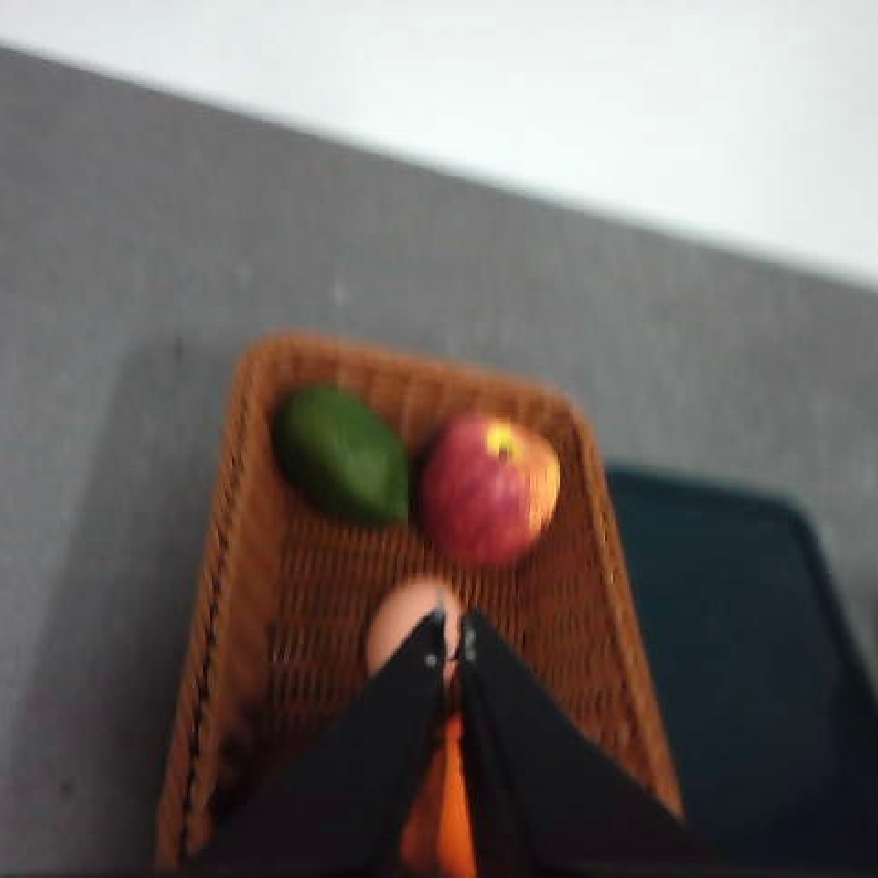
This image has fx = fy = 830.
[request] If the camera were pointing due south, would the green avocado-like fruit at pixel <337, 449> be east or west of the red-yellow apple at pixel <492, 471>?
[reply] east
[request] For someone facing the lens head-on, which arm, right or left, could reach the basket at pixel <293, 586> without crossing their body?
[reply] right
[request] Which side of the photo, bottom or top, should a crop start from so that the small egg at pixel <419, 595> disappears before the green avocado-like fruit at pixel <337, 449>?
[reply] bottom
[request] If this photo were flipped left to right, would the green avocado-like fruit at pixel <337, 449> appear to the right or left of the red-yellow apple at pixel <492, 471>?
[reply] right
